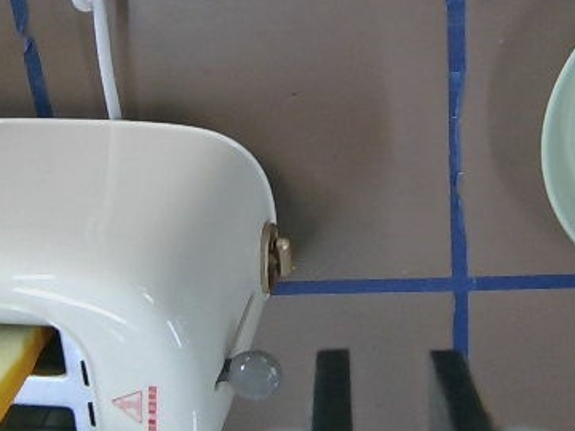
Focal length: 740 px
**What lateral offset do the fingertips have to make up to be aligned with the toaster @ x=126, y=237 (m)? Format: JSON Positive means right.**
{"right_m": -0.102}

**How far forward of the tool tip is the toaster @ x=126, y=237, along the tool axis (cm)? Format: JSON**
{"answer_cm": 15.8}

